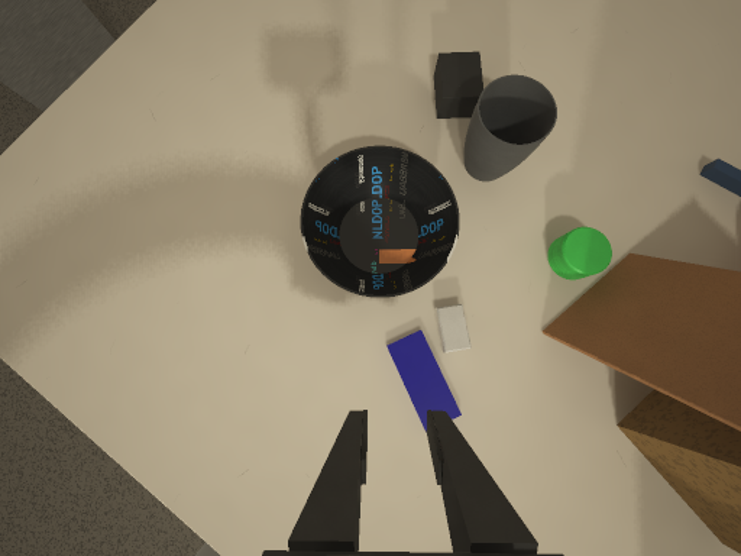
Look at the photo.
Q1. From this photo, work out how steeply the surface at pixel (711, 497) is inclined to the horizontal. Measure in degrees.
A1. Approximately 90°

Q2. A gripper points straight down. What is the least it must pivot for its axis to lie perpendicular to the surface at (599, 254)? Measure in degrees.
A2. Approximately 0°

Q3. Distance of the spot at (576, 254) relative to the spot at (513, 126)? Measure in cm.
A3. Approximately 11.8 centimeters

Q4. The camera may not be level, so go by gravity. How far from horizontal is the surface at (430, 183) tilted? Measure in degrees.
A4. Approximately 63°

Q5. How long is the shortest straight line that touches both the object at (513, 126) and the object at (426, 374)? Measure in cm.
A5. Approximately 13.9 centimeters

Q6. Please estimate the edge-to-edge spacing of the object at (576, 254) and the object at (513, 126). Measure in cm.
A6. Approximately 6.7 centimeters

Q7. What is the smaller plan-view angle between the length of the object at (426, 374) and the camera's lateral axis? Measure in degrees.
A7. Approximately 65°

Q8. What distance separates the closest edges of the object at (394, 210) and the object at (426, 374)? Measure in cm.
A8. Approximately 4.3 centimeters

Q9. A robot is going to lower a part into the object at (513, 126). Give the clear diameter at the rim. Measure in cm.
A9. Approximately 5.3 centimeters

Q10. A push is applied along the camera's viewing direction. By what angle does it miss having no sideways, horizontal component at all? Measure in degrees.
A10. Approximately 10°

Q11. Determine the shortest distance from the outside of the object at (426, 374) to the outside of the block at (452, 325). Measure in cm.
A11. Approximately 0.9 centimeters

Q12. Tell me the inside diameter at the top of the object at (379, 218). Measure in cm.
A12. Approximately 11.4 centimeters

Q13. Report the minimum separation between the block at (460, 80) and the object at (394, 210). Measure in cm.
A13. Approximately 7.0 centimeters

